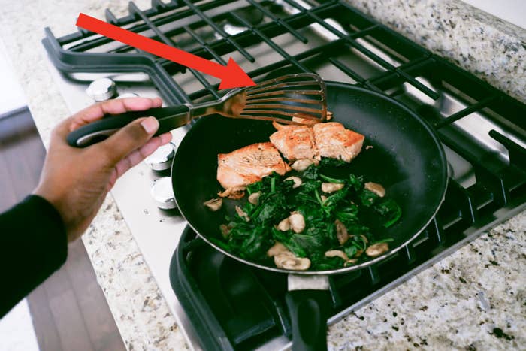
> Measure how far the metal spatula located at (231, 104) and the sliced mushroom located at (291, 261) are from each other. Give it in m.
0.195 metres.
> Find the distance between point (438, 258) and the camera. Give it in m.
0.581 metres.
> Would you say the metal spatula located at (231, 104) lies more than 0.4 metres from where the camera is? Reply YES or NO.
YES.
